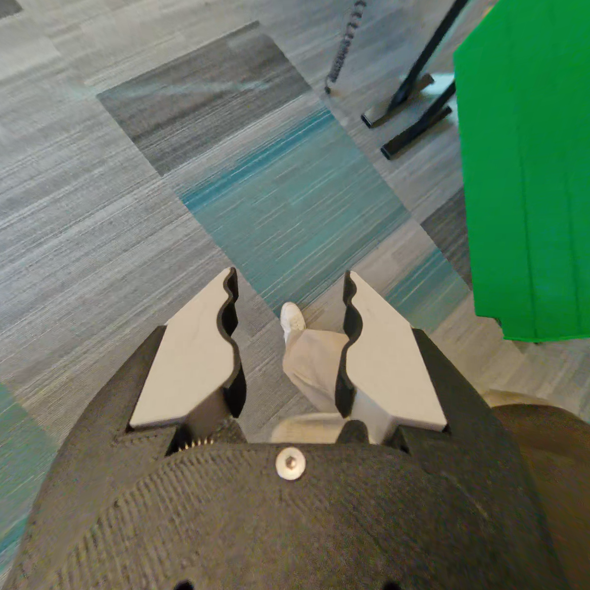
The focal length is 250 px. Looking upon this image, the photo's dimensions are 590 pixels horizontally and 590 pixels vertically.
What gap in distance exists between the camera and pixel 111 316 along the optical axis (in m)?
0.995

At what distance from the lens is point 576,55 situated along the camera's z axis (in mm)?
160

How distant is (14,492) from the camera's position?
0.863 metres

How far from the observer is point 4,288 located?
93.6 centimetres

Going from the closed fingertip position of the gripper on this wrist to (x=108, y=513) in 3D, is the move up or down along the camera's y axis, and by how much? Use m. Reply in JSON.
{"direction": "down", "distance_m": 0.053}

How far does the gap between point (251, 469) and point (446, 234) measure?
162.1 cm

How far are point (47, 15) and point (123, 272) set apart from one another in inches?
47.89

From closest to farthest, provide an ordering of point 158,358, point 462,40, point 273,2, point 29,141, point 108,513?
point 108,513 < point 158,358 < point 29,141 < point 273,2 < point 462,40

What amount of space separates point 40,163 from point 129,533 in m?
1.524

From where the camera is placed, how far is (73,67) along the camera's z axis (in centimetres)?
109.4

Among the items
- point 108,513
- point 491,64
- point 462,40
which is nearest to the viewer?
point 108,513

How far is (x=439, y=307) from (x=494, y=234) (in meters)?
1.234

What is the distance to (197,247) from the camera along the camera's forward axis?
1.099 meters

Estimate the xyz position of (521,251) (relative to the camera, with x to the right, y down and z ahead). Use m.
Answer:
(0.185, -0.035, 0.202)

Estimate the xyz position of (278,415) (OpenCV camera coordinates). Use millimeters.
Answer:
(-70, 520, 1071)

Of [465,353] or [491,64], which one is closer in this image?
[491,64]

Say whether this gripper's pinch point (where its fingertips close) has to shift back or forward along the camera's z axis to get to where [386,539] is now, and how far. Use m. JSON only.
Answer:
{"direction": "back", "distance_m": 0.112}

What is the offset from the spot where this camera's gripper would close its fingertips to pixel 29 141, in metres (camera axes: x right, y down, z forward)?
(-1.094, -0.617, 0.867)

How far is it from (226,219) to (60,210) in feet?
2.149

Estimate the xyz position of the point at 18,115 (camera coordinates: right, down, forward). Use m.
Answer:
(-1.143, -0.742, 1.025)

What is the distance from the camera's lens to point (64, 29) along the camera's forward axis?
1108 mm

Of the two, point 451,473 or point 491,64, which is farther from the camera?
point 491,64

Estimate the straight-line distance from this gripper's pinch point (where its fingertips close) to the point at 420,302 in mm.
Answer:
1308

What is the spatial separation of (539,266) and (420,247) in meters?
1.261

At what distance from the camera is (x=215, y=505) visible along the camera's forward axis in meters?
0.045

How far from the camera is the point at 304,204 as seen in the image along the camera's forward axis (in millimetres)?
1230

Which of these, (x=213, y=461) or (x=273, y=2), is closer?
(x=213, y=461)
